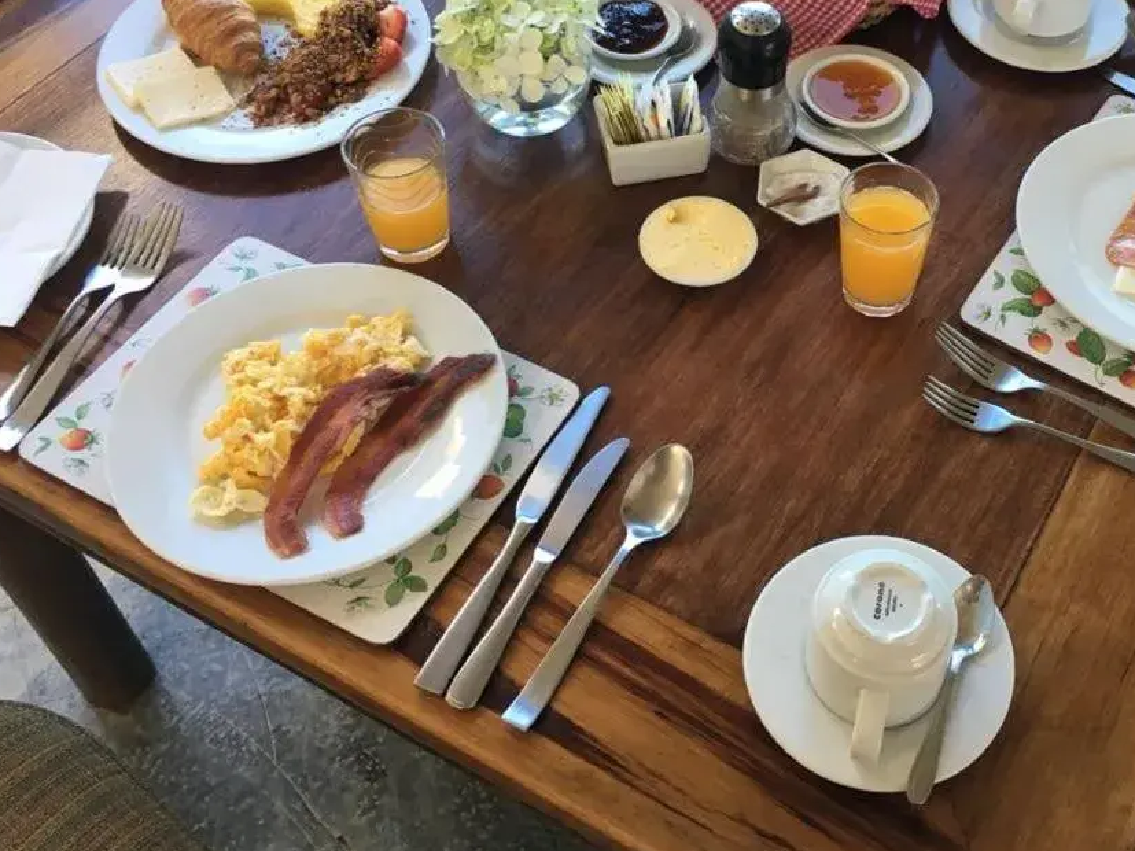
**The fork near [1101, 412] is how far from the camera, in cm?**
The camera is 120.7 cm from the fork near [1101, 412].

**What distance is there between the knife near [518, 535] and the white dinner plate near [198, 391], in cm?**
21.4 cm

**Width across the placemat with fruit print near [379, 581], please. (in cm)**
I'd put it at 25.2 cm.

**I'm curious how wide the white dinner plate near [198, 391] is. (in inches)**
It's about 9.2 in across.

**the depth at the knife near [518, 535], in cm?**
The camera is 112.7 cm from the knife near [518, 535].

